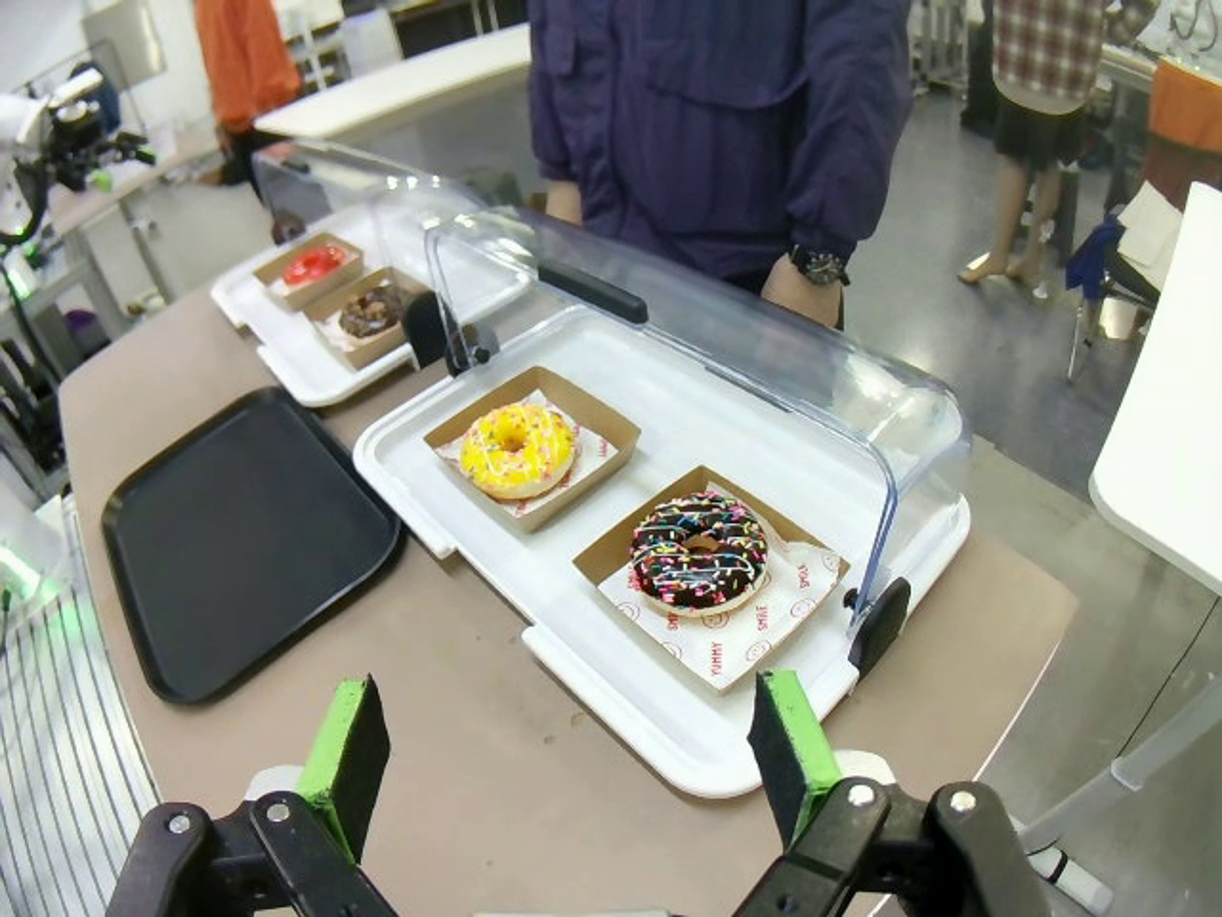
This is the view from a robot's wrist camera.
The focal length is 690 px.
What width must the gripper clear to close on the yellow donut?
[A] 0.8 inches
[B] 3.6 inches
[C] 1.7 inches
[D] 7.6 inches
B

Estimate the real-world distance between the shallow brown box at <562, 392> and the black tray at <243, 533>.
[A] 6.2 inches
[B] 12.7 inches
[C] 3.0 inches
B

